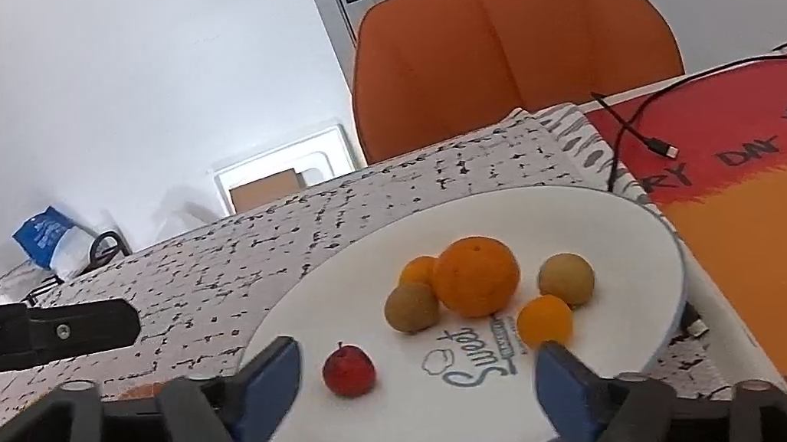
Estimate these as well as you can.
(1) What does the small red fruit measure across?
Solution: 0.025 m
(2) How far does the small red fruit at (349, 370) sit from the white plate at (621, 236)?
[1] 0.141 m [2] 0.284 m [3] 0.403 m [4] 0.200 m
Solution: [1] 0.141 m
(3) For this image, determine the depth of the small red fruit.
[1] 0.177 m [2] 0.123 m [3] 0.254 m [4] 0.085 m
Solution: [3] 0.254 m
